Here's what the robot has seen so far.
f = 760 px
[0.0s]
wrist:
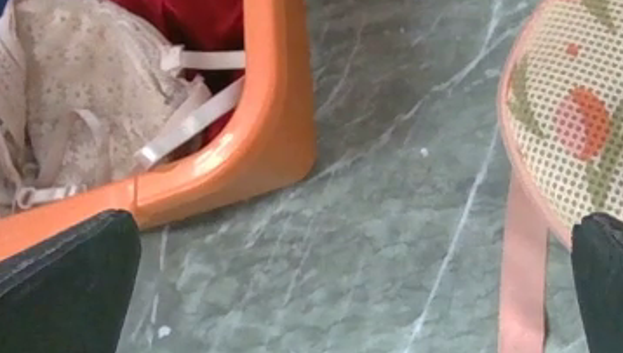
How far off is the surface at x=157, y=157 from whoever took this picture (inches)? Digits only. 12.9
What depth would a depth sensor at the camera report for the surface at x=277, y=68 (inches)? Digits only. 12.5
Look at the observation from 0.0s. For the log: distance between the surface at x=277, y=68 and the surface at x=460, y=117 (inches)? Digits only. 4.6
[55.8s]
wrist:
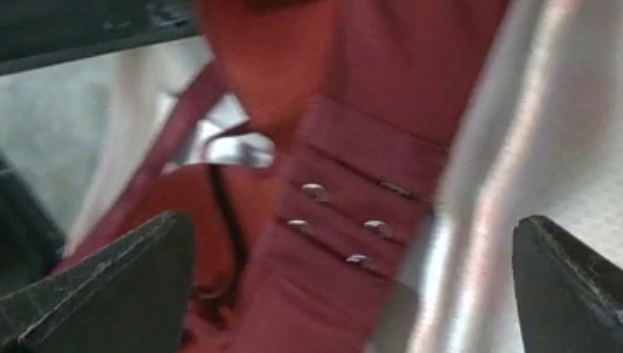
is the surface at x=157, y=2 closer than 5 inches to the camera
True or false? false
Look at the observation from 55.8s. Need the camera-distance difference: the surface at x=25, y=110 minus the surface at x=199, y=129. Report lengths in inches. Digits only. 8.1
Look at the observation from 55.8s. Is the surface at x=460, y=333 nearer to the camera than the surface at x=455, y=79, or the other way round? surface at x=455, y=79
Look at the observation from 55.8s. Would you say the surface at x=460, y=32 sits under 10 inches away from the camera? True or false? true
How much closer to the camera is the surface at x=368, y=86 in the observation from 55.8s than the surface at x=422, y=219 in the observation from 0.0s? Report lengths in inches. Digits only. 7.8
